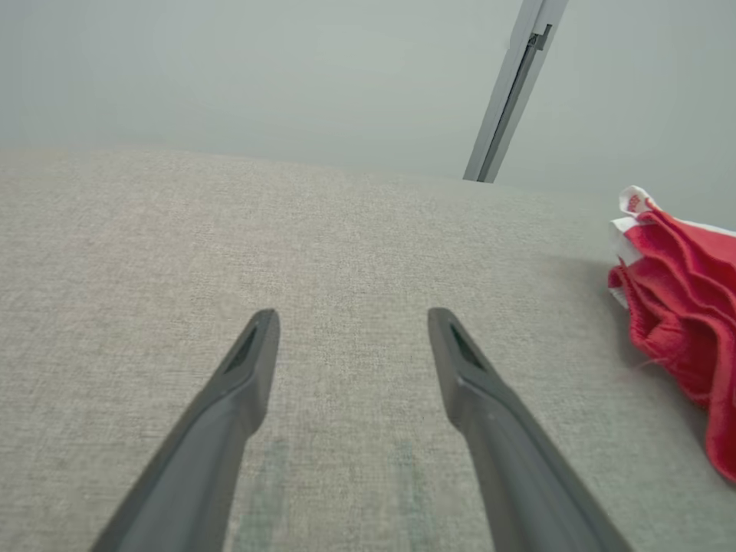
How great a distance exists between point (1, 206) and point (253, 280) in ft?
0.607

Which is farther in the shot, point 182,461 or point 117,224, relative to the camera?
point 117,224

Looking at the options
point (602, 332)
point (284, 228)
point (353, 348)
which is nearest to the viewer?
point (353, 348)

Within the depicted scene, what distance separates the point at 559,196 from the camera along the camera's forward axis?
375mm

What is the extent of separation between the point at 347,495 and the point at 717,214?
937mm

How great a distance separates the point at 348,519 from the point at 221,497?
76 mm

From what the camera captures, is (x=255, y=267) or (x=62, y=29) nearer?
(x=255, y=267)

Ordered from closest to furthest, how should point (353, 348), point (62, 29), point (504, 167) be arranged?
point (353, 348) → point (62, 29) → point (504, 167)

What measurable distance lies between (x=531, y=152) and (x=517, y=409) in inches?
25.91

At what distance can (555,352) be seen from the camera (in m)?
0.195

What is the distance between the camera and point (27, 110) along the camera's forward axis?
50.2 cm

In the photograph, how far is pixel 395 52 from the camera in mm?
514

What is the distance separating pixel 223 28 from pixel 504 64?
392mm

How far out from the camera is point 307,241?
9.37 inches

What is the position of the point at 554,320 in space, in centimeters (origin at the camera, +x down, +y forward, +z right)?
(2.5, 21.4, 10.5)

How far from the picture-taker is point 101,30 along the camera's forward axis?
45.4 cm

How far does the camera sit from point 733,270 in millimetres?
177

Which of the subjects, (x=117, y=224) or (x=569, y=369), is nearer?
(x=569, y=369)

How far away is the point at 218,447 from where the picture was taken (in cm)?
6.7

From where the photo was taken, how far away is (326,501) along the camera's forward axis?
5.07 inches

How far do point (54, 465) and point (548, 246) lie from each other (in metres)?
0.298

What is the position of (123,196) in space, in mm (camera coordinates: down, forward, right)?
(-55, 256, -170)

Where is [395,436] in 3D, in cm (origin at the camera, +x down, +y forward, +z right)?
(6.3, 14.9, 1.0)
